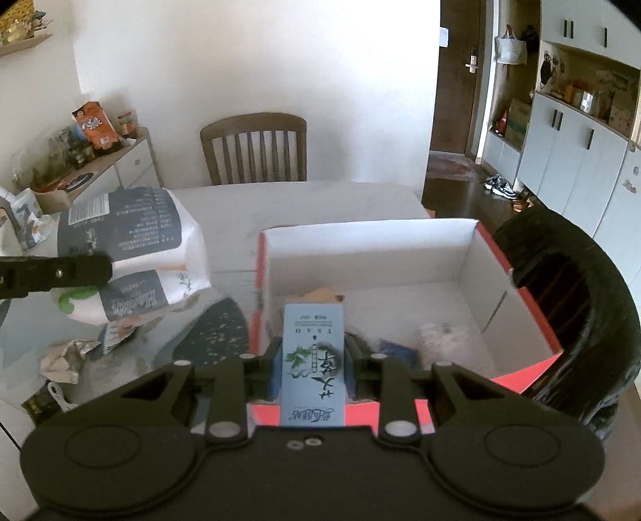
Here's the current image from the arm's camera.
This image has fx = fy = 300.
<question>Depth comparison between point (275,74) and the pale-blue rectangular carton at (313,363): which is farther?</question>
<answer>Point (275,74).</answer>
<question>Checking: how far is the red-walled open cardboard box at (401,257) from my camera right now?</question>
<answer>About 37.6 centimeters.</answer>
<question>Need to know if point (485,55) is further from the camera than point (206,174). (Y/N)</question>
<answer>Y.</answer>
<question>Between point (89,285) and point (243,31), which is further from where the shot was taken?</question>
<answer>Point (243,31).</answer>
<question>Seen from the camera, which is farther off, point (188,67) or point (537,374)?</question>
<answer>Point (188,67).</answer>
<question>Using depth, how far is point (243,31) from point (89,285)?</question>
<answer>About 118.8 centimeters.</answer>
